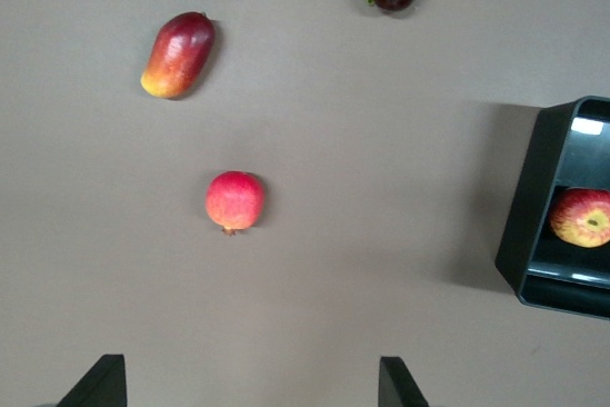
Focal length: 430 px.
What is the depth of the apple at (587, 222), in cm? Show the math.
True span ≈ 7.0 cm
Edges: (587, 189), (587, 247)
Span in the image = 247 − 189 = 58 px
Depth = focal length × true span ÷ span in the image = 430 × 7.0 ÷ 58 = 51.9 cm
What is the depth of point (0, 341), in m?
0.725
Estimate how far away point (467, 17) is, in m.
0.535
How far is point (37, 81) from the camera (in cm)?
61.8
